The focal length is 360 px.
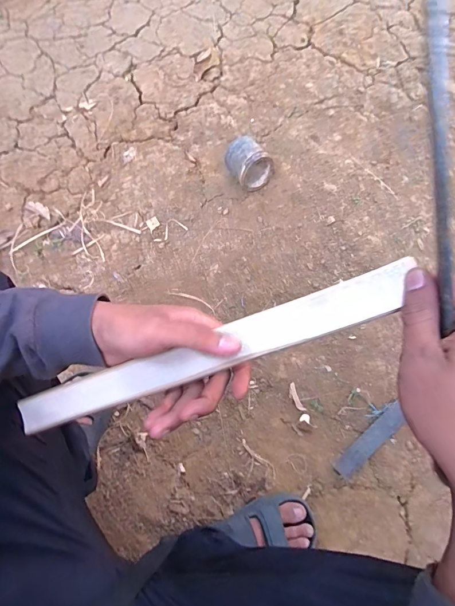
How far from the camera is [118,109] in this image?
3.322ft

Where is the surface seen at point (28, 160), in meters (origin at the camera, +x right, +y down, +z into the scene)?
(-0.532, -0.382, 0.956)

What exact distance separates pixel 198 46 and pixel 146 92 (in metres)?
0.251

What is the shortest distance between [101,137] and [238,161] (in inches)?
16.61

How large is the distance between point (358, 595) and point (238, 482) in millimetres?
399

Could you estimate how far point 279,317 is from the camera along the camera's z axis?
10.52 inches

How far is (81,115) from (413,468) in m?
1.174

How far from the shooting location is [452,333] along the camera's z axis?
8.17 inches

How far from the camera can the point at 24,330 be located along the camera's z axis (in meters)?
0.277

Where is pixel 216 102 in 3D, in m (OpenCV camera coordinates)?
(-0.031, -0.564, 1.004)

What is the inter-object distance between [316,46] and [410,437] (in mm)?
1133

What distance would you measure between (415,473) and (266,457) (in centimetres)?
27.2

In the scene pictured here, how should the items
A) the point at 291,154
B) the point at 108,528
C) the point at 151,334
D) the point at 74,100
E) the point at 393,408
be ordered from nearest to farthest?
the point at 151,334 < the point at 108,528 < the point at 393,408 < the point at 291,154 < the point at 74,100

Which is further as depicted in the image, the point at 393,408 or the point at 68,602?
the point at 393,408

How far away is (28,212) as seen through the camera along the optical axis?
2.898 feet

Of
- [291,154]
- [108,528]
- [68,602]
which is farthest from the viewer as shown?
[291,154]

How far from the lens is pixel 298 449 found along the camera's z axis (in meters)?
0.674

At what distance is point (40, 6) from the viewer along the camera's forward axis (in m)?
1.200

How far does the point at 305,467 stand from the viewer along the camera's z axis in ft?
2.165

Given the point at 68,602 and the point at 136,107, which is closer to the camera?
the point at 68,602

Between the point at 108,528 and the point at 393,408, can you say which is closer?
the point at 108,528

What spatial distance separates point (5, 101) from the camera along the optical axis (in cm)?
103.4

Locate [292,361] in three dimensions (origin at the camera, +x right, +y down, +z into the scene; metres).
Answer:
(0.134, 0.120, 0.738)
